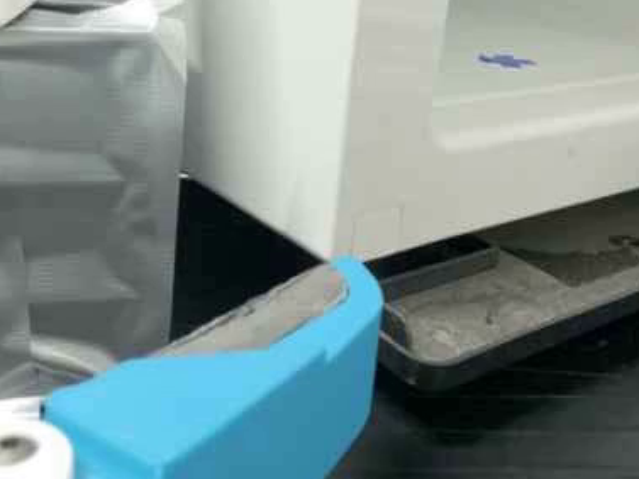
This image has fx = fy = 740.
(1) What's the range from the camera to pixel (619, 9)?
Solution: It's roughly 44.8 cm from the lens.
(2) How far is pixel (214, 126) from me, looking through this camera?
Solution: Maybe 25.8 cm.
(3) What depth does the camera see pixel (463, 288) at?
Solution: Maybe 27.4 cm.
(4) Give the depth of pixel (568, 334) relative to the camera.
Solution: Close to 25.5 cm.
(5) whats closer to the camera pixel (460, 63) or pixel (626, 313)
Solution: The nearer one is pixel (626, 313).
